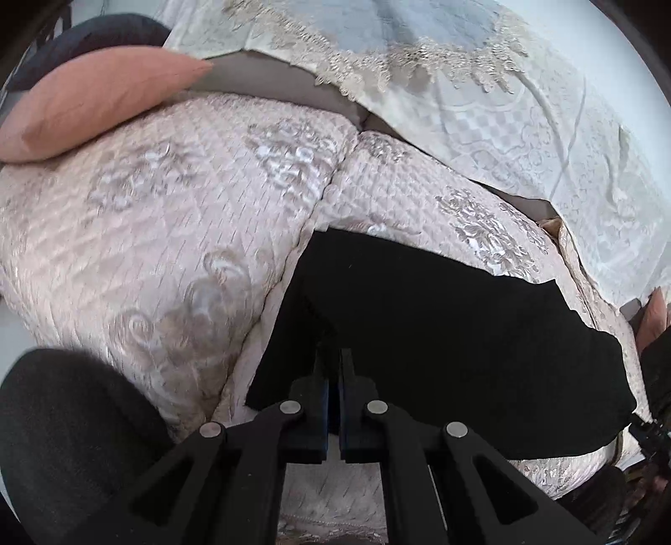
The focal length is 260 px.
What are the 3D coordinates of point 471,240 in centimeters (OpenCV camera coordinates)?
(18.0, -6.1, 29.2)

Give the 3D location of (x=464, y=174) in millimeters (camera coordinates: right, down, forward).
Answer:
(294, -250, 474)

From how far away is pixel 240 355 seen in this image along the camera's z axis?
163 millimetres

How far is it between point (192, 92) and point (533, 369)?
0.78 metres

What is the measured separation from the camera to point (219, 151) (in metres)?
0.26

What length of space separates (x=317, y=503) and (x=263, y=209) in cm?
23.2

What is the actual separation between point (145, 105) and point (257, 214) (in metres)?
0.37

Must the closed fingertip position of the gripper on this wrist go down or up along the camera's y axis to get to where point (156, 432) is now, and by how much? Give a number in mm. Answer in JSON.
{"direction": "down", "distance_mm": 44}

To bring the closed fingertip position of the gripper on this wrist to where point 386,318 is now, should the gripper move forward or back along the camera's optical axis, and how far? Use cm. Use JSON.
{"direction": "forward", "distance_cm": 4.2}

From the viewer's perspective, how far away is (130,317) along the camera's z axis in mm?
120

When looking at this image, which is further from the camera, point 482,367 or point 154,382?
point 482,367

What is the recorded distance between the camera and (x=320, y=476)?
0.11 m

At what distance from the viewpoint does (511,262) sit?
0.978 feet

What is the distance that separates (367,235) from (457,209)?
0.21 metres

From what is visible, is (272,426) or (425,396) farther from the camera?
(425,396)

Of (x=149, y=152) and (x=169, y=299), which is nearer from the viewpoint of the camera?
(x=169, y=299)

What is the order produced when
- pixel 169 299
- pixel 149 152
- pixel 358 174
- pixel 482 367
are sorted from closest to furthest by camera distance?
1. pixel 169 299
2. pixel 482 367
3. pixel 149 152
4. pixel 358 174

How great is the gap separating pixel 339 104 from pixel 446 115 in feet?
0.76

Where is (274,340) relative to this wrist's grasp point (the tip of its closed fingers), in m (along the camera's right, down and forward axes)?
(-0.034, -0.003, 0.021)

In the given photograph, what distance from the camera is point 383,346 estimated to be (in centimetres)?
15.9

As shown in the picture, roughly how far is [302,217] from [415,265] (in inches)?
4.84

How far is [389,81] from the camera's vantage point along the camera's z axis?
0.41m

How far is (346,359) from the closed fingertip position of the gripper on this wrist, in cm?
2.7

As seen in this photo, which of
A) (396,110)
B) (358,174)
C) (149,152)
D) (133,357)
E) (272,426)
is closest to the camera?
(272,426)

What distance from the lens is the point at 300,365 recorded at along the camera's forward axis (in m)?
0.14

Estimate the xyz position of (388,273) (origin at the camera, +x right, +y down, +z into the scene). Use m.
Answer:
(0.045, -0.011, 0.200)

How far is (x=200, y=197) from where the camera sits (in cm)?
19.9
